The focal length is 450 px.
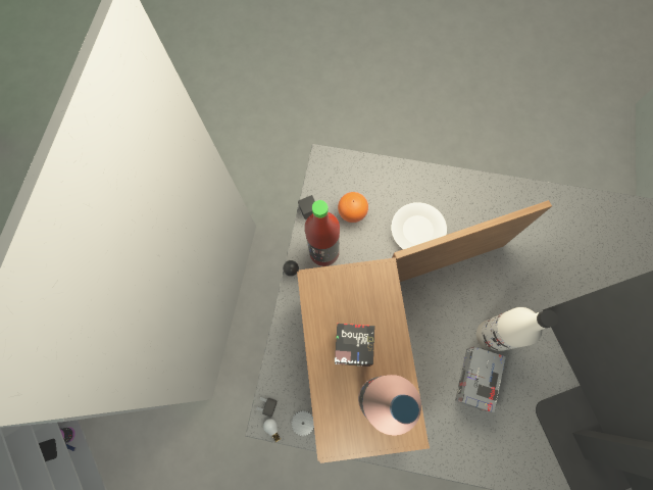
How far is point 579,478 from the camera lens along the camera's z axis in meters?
0.964

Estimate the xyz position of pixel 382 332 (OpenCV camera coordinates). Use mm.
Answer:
(101, 158, 808)

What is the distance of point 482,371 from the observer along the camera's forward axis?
98.3 cm

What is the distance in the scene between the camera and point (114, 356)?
1007 mm

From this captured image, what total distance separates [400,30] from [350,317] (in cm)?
207.5

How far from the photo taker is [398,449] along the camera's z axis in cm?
74.9

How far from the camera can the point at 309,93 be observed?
7.547 ft

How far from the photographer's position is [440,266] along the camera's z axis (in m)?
1.095

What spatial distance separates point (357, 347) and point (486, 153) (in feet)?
5.731

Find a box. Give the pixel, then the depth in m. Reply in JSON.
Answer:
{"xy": [481, 379], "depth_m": 0.978}

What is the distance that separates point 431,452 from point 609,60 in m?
2.297

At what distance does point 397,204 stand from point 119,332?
73.7 centimetres

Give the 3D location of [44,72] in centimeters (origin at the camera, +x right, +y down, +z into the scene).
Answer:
(-150.1, -91.4, 237.7)

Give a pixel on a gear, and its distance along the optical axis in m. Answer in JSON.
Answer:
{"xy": [298, 423], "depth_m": 1.011}

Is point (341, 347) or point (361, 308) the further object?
point (361, 308)

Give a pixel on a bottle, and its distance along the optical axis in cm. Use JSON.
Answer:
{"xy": [514, 329], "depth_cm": 86.4}

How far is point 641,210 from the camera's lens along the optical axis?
1.150 meters

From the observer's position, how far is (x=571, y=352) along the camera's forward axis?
3.059 ft

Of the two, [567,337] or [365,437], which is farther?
[567,337]

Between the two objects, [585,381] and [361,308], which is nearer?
[361,308]
